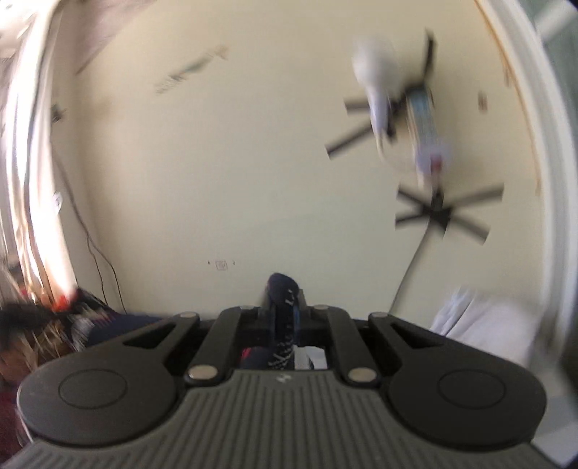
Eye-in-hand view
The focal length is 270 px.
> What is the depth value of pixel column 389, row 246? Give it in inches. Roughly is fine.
19 inches from the camera.
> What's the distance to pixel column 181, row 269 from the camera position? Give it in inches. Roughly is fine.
28 inches.
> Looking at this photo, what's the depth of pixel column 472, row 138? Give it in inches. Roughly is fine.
The camera is 15 inches from pixel column 472, row 138.
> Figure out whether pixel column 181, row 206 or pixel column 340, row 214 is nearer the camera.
It looks like pixel column 340, row 214 is nearer.
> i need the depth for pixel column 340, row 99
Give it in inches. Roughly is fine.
Its depth is about 18 inches.
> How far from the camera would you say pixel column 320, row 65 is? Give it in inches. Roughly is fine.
I'd estimate 18 inches.
